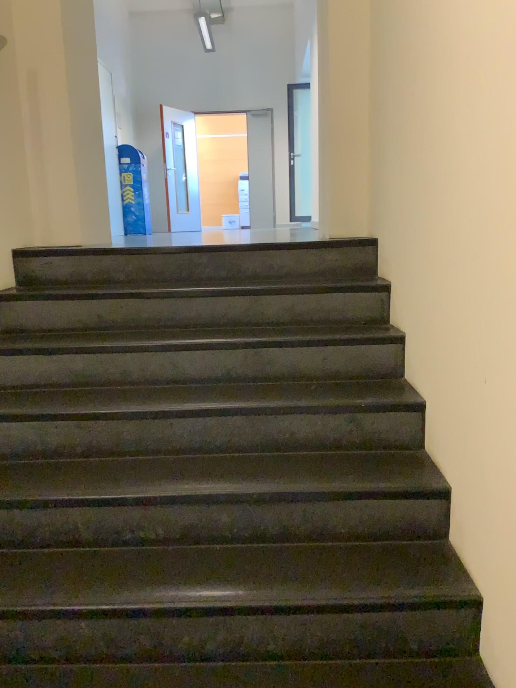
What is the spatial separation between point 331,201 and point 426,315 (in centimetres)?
124

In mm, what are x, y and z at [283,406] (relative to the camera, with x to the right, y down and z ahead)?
(83, 211, 1939)

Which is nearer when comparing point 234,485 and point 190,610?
point 190,610

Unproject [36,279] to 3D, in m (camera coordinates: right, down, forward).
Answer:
(-1.00, -0.29, 2.61)

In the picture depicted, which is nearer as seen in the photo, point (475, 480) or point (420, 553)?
point (475, 480)

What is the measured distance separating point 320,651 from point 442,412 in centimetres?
72

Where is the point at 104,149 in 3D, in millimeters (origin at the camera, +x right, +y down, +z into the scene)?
(-870, -1098, 3259)

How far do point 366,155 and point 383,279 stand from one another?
0.70 metres

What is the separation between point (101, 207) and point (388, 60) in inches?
68.1

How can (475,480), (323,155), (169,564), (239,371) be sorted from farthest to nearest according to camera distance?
(323,155) > (239,371) > (169,564) > (475,480)

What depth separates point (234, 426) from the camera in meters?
1.91

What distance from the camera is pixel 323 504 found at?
5.55 feet

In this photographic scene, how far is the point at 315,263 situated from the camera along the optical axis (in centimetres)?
260

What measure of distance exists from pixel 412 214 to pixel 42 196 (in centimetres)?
177

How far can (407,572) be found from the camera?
1.54 meters

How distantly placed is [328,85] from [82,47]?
50.6 inches

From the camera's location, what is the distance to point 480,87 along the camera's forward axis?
4.25ft

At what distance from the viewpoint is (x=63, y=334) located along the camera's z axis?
237cm

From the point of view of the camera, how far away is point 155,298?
96.1 inches

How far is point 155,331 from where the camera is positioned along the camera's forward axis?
2.36m

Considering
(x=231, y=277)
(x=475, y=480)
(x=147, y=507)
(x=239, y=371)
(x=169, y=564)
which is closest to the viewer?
(x=475, y=480)

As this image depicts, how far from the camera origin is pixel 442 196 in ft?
5.29

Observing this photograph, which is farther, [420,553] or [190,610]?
[420,553]
